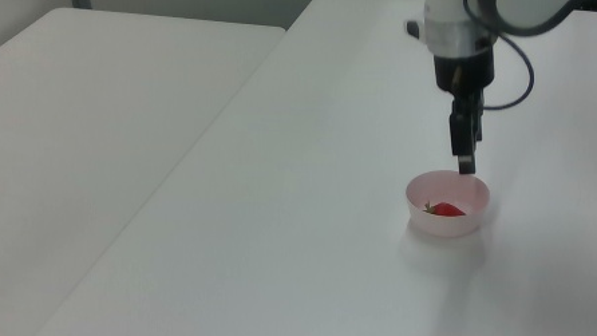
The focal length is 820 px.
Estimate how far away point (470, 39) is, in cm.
99.2
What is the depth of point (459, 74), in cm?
102.7
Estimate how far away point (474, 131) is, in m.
1.067
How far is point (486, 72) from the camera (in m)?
1.031
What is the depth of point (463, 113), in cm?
103.7
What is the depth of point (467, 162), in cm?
108.3
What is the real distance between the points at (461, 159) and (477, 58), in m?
0.138
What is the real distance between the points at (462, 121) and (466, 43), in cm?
9.8
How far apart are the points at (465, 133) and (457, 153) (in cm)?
3.2
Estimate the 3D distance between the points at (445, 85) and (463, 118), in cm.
5.3
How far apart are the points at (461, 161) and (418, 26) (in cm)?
18.6
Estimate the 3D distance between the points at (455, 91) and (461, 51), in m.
0.060
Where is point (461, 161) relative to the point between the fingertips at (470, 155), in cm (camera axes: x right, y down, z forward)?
-2.5, 1.1, -5.2
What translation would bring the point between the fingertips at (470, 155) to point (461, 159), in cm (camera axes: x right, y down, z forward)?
-2.6, 0.9, -5.4
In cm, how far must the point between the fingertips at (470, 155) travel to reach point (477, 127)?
7.8
